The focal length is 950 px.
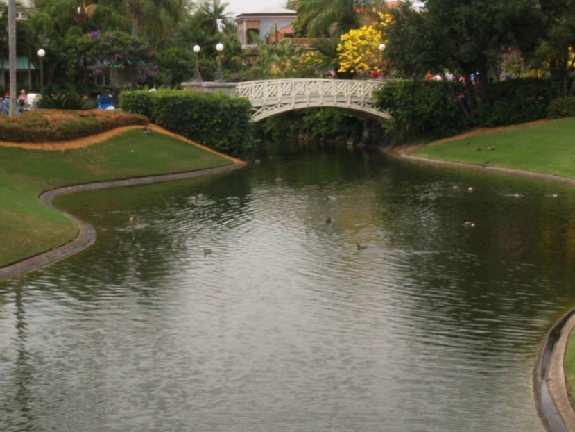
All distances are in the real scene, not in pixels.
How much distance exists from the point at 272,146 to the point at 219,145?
11178mm

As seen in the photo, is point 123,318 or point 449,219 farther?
point 449,219

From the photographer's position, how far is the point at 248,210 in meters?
33.8

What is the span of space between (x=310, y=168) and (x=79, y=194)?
14854mm

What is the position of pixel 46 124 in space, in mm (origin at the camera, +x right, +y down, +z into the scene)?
(-10684, -4041, 41298)

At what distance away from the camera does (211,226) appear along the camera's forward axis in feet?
98.8

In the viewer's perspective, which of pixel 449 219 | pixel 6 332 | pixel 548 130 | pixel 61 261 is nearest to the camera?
pixel 6 332

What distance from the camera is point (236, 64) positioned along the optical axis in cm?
7824

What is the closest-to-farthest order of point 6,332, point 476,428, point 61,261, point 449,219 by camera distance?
point 476,428
point 6,332
point 61,261
point 449,219

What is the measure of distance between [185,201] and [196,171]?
10.0 metres

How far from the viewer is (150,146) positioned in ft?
151

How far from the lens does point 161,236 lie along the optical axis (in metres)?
28.2

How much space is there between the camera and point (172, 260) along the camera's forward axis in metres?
24.7

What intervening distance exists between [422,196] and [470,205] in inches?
122

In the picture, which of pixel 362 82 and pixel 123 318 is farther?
pixel 362 82

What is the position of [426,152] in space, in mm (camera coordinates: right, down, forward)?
(7789, -3627, 53809)

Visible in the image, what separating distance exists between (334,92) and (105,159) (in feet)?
63.4

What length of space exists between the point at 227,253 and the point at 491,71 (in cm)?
3665

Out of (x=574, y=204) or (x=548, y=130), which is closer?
(x=574, y=204)

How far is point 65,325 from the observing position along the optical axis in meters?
18.5

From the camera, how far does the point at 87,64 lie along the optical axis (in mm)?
62424

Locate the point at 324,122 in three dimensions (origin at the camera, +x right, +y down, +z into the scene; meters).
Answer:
(2.54, -6.44, 64.92)

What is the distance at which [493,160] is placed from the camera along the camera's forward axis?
48.2 m
